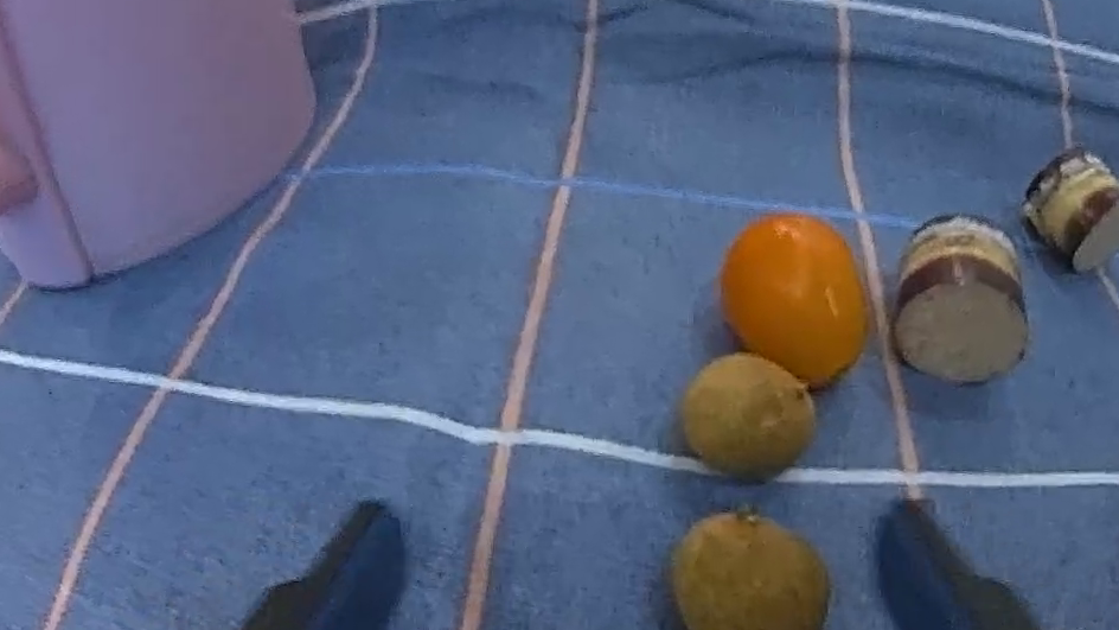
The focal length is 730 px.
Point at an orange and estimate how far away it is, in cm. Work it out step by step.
Pixel: (787, 281)
Edge pixels: (727, 252), (867, 332)
Span in the image = √((867 − 727)² + (332 − 252)²) = 161 px
True span ≈ 3.6 cm
Distance from the camera = focal length × true span / span in the image = 730 × 3.6 / 161 = 16.3 cm
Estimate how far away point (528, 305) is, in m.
0.18
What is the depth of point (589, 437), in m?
0.15
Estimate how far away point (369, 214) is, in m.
0.20
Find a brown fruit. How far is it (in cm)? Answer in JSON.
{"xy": [748, 581], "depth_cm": 11.3}
